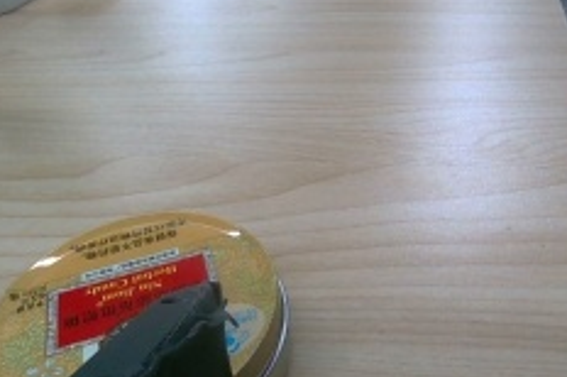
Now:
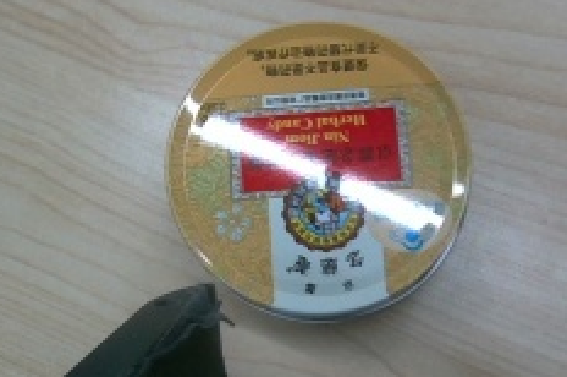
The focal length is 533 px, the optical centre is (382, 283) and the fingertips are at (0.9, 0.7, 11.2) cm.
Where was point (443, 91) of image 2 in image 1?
[246, 235]
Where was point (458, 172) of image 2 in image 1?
[265, 284]
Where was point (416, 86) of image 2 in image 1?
[221, 236]
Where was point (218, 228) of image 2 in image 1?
out of view
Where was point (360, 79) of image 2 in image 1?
[171, 243]
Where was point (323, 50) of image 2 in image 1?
[137, 232]
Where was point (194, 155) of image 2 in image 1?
[11, 330]
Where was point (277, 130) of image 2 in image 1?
[94, 294]
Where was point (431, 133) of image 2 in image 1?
[237, 263]
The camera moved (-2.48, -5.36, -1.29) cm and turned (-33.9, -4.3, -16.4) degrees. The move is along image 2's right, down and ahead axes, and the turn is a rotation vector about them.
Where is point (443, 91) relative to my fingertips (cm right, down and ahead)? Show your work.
Match in image 1: (246, 235)
Lens distortion: small
Corrected for the turn = (246, 235) rotated by (33.9, 4.3, 16.4) degrees = (333, -187)
Parallax in y = -187 − 91 = -278 px
Pixels from centre = -187 − 283 = -470 px
Depth = (focal length × move down − pixels from centre × move ahead) ÷ parallax = (533 × (-5.36) − (-470) × (-1.29)) ÷ (-278) = (-2856.88 − 606.3) ÷ (-278) = -3463.18 ÷ (-278) = 12.5 cm
Right of the camera = (x − centre x) × depth ÷ focal length = (443 − 382) × 12.5 ÷ 533 = 1.4 cm
Down from the camera = (y − centre y) × depth ÷ focal length = (91 − 283) × 12.5 ÷ 533 = -4.5 cm
Offset = (right, down, depth) − fingertips = (1.4, -4.5, 12.5) − (0.9, 0.7, 11.2) = (0.5, -5.2, 1.3) cm
If I closed now, would that point be between the fingertips? no
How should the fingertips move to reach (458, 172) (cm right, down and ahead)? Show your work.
Match in image 1: (265, 284)
Lens distortion: small
Corrected for the turn = (265, 284) rotated by (33.9, 4.3, 16.4) degrees = (344, -104)
Parallax in y = -104 − 172 = -276 px
Pixels from centre = -104 − 283 = -387 px
Depth = (focal length × move down − pixels from centre × move ahead) ÷ parallax = (533 × (-5.36) − (-387) × (-1.29)) ÷ (-276) = (-2856.88 − 499.23) ÷ (-276) = -3356.11 ÷ (-276) = 12.2 cm
Right of the camera = (x − centre x) × depth ÷ focal length = (458 − 382) × 12.2 ÷ 533 = 1.7 cm
Down from the camera = (y − centre y) × depth ÷ focal length = (172 − 283) × 12.2 ÷ 533 = -2.5 cm
Offset = (right, down, depth) − fingertips = (1.7, -2.5, 12.2) − (0.9, 0.7, 11.2) = (0.8, -3.2, 1.0) cm
If I closed now, would that point be between the fingertips? no
